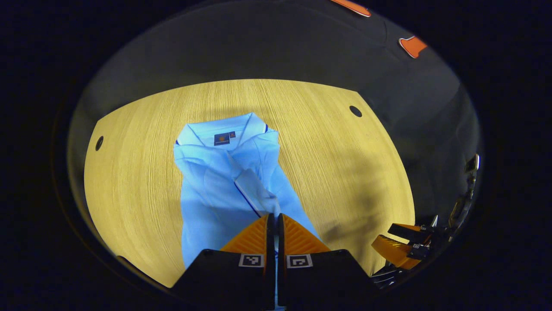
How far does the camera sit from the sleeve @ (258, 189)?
17.1 cm.
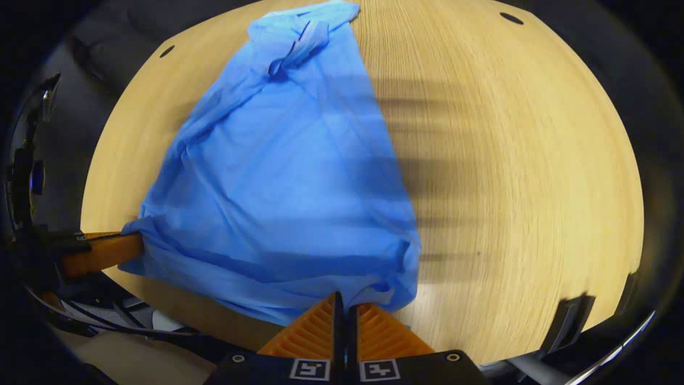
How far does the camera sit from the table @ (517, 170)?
16.7 cm.
